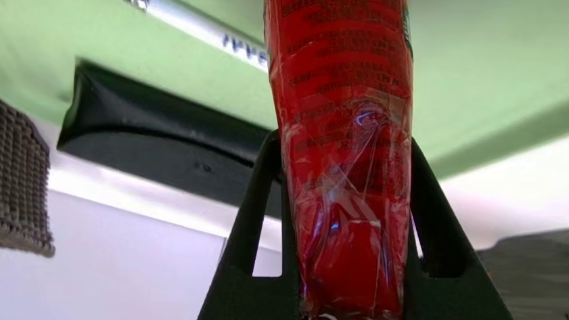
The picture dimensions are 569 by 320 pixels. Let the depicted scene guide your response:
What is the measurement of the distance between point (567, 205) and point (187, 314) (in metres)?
0.598

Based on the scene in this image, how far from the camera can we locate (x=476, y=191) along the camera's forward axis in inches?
11.26

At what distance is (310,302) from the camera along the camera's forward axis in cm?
8.4

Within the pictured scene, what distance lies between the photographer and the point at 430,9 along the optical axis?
0.470 ft

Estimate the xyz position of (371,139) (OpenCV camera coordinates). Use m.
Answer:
(0.017, -0.004, 0.084)

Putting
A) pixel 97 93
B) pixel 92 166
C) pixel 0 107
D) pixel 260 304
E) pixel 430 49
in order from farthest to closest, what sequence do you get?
1. pixel 92 166
2. pixel 0 107
3. pixel 97 93
4. pixel 430 49
5. pixel 260 304

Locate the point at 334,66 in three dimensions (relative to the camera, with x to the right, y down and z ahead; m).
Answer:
(0.010, -0.018, 0.086)

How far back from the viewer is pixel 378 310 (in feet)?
0.264

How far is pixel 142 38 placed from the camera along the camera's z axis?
0.675 feet

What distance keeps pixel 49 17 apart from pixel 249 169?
0.416ft

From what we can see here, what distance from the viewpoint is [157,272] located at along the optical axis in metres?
0.718

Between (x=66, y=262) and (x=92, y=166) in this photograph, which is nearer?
(x=92, y=166)

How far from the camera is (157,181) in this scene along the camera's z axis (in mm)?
285

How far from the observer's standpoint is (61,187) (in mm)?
672

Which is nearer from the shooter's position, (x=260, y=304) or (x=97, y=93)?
(x=260, y=304)

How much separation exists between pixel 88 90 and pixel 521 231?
327 mm

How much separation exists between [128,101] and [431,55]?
0.159 m

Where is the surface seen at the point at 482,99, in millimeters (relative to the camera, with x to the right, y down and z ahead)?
(84, -26, 184)

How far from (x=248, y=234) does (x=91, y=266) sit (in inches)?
26.85

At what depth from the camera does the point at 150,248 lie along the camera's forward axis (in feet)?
2.380

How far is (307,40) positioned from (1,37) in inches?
8.73

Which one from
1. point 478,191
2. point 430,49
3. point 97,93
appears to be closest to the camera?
point 430,49
